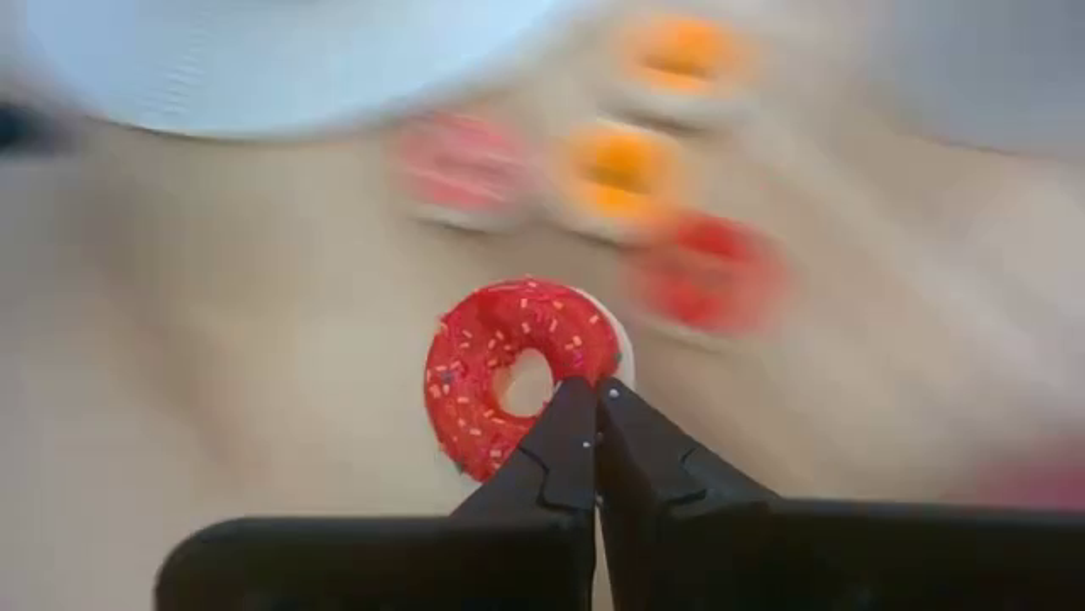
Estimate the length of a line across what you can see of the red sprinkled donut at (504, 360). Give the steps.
Real size: about 4.4 cm
Edge pixels: (431, 422), (595, 300)
Apparent size = sqrt((595 - 431)^2 + (422 - 300)^2) = 204 px
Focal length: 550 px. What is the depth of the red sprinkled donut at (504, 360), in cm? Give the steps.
Distance = focal length * real size / apparent size = 550 * 4.4 / 204 = 11.9 cm
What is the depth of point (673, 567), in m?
0.060
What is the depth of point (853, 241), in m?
0.208
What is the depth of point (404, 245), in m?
0.221
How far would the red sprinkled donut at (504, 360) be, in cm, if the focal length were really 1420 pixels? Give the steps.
Distance = focal length * real size / apparent size = 1420 * 4.4 / 204 = 30.6 cm
